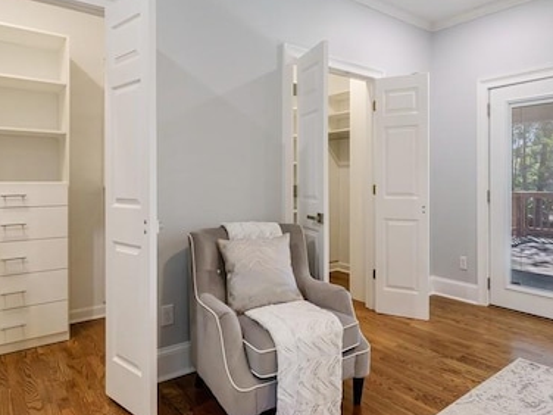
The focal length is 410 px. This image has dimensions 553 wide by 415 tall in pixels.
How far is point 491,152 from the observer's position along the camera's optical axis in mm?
3647

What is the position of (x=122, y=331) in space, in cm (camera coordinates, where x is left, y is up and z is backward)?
(78, -63, -229)

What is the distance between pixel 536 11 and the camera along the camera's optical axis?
10.6ft

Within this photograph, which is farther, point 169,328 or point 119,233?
point 169,328

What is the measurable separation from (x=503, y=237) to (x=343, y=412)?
240 centimetres

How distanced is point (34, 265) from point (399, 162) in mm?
2940

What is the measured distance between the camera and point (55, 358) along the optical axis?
3.05 m

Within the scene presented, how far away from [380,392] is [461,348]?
91cm

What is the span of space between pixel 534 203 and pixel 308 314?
2.56 m

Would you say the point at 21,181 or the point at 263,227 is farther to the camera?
the point at 21,181

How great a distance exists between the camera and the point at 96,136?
149 inches

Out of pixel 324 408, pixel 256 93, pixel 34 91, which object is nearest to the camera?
pixel 324 408

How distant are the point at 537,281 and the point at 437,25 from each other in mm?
2677

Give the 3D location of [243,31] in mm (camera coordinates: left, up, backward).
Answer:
(223, 1245, -2840)

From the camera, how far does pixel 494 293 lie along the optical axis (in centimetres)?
374

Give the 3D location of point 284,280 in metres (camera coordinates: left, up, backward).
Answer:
(-0.06, -0.41, -2.39)

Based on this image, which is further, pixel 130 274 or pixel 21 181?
pixel 21 181

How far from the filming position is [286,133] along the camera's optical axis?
120 inches

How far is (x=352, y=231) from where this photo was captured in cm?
411

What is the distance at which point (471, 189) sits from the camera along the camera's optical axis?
378 cm

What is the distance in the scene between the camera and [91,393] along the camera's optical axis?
2.52 meters

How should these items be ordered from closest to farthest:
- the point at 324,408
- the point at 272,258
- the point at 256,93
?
the point at 324,408, the point at 272,258, the point at 256,93

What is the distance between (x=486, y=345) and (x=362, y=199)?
1585 mm
